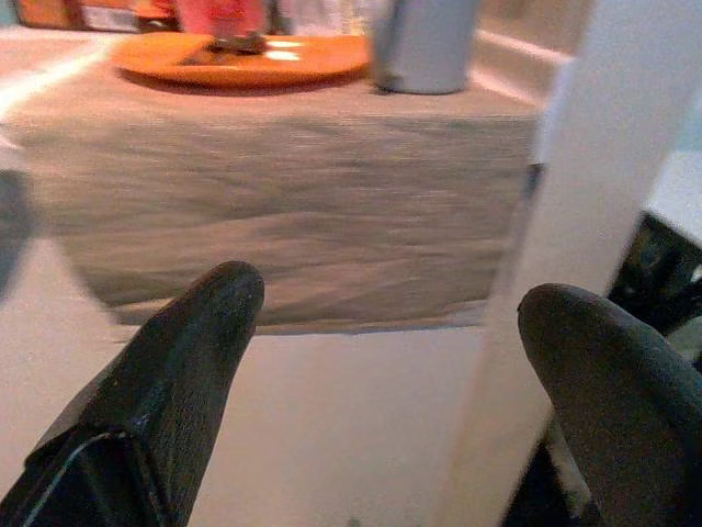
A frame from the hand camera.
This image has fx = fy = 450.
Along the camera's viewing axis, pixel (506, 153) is 0.31m out.
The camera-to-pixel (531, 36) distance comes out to 0.32m.
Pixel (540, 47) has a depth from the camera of 0.32m.
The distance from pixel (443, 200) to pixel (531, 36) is 0.14m.
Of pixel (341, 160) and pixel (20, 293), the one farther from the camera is pixel (20, 293).
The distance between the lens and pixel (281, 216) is 0.31m.
